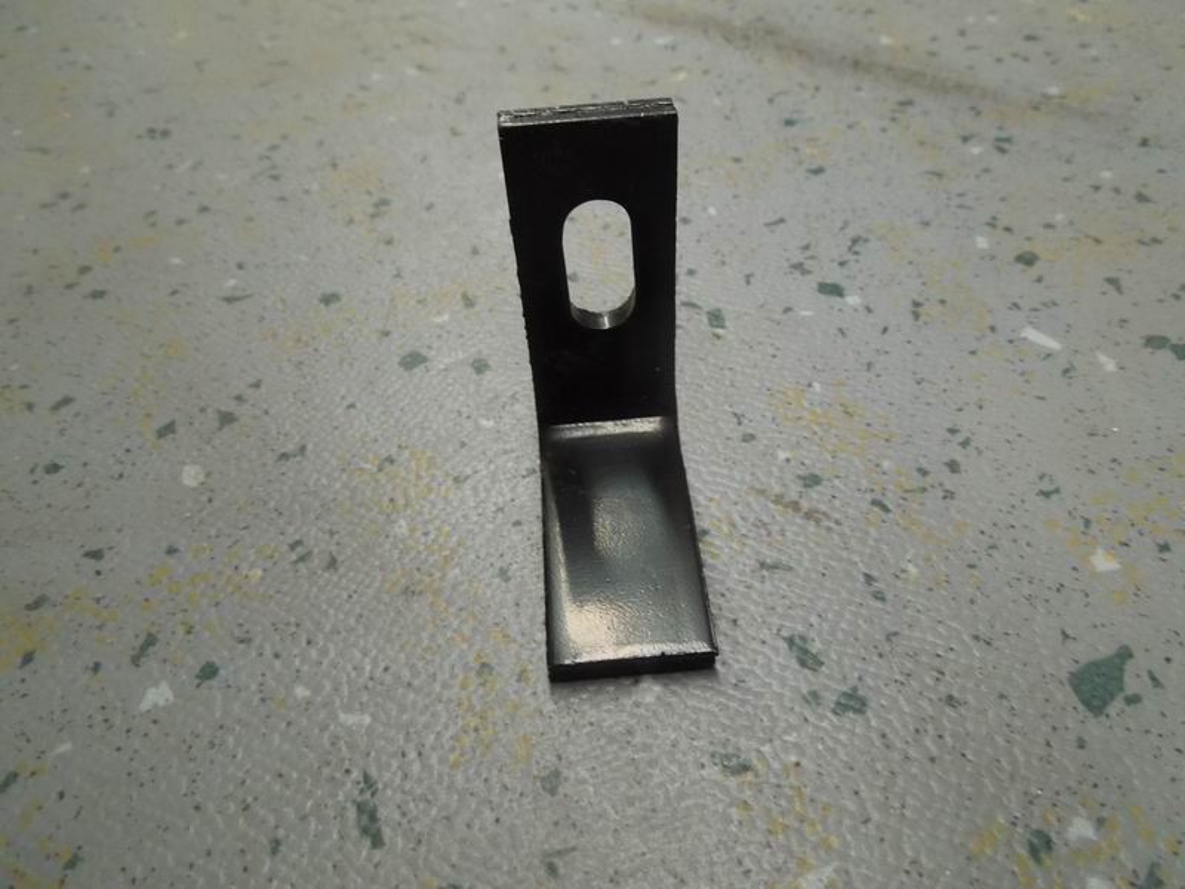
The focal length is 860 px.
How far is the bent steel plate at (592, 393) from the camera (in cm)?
15.7
